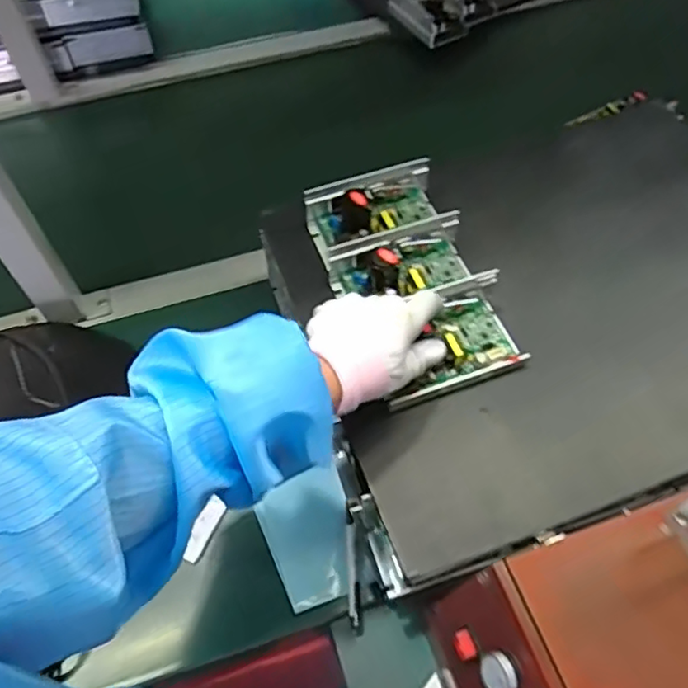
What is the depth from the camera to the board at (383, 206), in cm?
58.1
